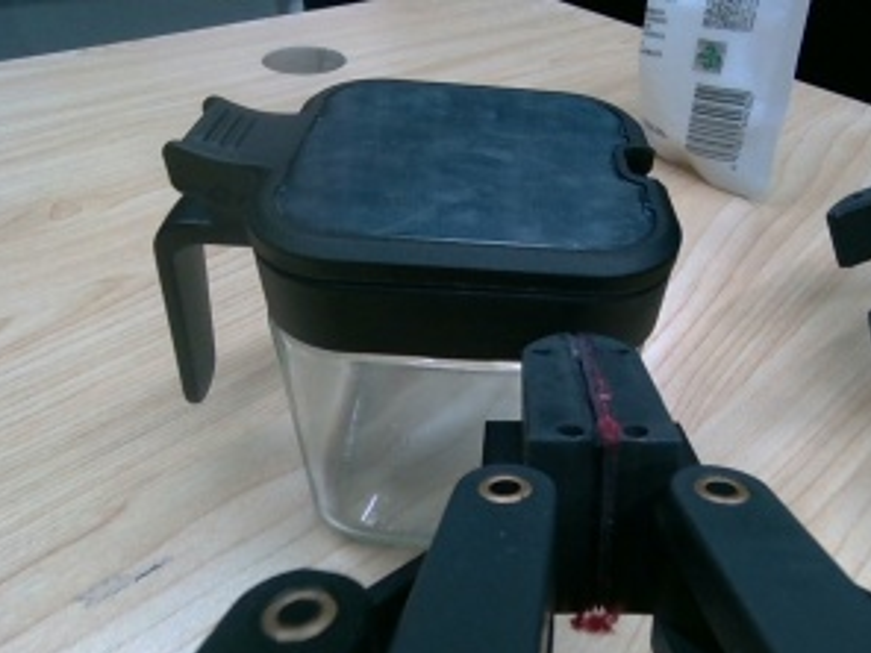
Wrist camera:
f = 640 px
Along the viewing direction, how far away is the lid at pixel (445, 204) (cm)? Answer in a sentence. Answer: The lid at pixel (445, 204) is at a depth of 11.0 cm.
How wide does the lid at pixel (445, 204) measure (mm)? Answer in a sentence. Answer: Side to side, the width of the lid at pixel (445, 204) is about 87 mm.
